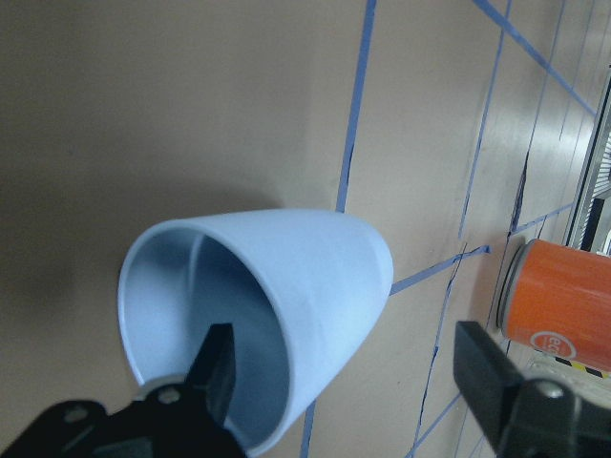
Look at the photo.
**What's the z-distance of the spot at pixel (212, 114) from the camera? Round it.**
18 centimetres

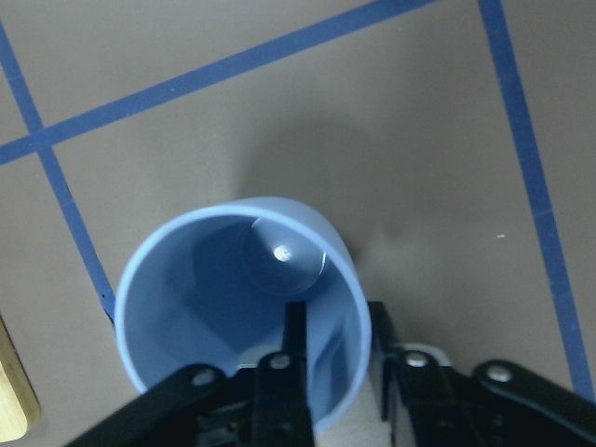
**What's the z-distance of the spot at pixel (545, 202) from the camera? Round it.**
21 centimetres

